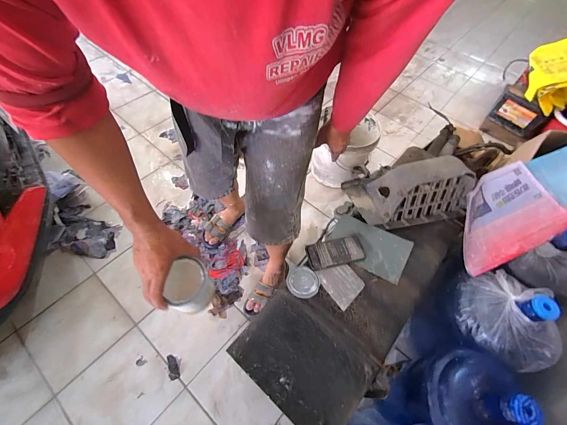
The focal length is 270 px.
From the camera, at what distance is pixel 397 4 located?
0.254m

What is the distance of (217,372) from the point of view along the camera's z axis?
0.959 meters

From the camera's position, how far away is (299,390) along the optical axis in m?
0.622

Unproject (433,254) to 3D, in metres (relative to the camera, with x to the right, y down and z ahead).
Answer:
(0.462, 0.129, 0.839)

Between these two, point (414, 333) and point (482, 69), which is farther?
point (482, 69)

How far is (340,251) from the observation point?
2.662 feet

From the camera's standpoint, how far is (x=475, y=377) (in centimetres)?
69.5

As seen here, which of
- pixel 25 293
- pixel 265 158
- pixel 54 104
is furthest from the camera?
pixel 25 293

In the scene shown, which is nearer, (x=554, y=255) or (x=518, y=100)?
(x=554, y=255)

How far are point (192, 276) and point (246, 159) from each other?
295mm

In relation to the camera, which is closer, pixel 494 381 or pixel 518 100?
pixel 494 381

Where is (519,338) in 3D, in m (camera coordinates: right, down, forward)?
(0.607, 0.324, 0.700)

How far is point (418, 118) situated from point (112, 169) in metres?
1.846

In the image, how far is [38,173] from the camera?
993 mm

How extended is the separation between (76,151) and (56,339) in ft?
3.194

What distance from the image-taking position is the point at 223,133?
547 millimetres

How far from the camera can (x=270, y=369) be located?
25.42 inches

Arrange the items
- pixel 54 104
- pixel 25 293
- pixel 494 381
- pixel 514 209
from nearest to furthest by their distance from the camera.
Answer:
pixel 54 104 → pixel 494 381 → pixel 25 293 → pixel 514 209

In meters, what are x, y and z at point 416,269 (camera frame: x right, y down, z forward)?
(0.389, 0.167, 0.800)

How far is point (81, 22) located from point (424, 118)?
191.8 centimetres

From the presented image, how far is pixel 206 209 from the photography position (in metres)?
1.287

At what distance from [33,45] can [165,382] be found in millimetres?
1013

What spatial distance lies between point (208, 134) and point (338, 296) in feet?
1.743
